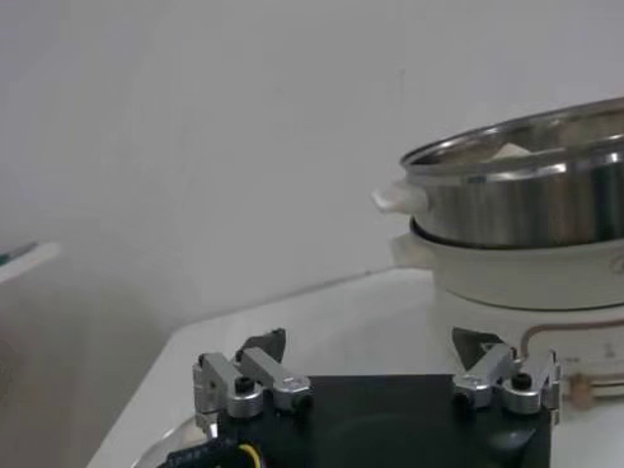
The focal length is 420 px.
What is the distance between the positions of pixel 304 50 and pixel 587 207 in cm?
51.9

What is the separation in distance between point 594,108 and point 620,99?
2.8 centimetres

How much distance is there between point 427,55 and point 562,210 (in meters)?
0.469

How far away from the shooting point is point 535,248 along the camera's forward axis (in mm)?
304

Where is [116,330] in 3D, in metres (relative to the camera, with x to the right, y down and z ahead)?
(-0.358, 0.176, 0.794)

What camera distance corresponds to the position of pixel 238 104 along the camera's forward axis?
0.693 metres

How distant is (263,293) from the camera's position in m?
0.772

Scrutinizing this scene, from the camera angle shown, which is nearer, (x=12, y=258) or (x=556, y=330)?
(x=556, y=330)

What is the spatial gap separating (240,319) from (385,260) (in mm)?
275

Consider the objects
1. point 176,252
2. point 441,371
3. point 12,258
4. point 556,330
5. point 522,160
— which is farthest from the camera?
point 176,252

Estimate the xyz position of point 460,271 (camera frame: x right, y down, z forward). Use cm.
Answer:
(13.4, 3.4, 36.8)

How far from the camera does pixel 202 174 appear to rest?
2.366ft

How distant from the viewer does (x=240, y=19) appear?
2.175 ft

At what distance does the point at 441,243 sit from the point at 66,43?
64.9cm

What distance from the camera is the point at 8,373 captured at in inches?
32.19

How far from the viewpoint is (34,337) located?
0.799m

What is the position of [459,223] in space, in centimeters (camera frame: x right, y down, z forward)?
(12.7, -0.9, 35.1)

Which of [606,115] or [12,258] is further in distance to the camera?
[12,258]

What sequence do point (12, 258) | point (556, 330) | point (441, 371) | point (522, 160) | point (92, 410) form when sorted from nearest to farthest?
point (522, 160) < point (556, 330) < point (441, 371) < point (12, 258) < point (92, 410)

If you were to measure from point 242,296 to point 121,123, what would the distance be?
35.0cm

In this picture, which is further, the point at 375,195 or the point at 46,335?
the point at 46,335

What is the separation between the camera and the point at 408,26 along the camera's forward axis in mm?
661

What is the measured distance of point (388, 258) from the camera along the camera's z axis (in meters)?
0.753
